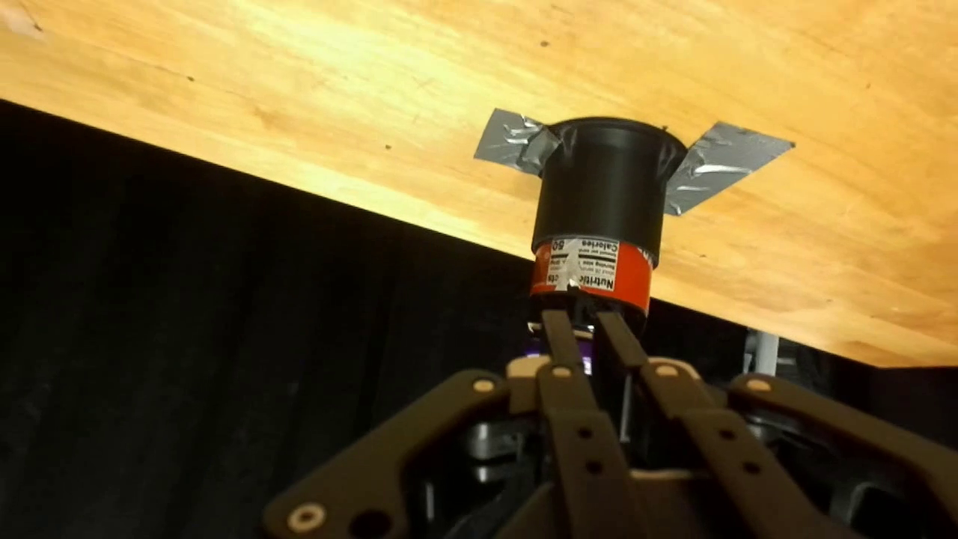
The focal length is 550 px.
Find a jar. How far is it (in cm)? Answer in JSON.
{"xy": [636, 280], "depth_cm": 31.9}
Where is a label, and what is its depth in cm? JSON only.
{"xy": [600, 268], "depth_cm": 31.2}
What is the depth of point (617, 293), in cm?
31.0
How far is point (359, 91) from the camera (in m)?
0.341
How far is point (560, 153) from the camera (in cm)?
34.2
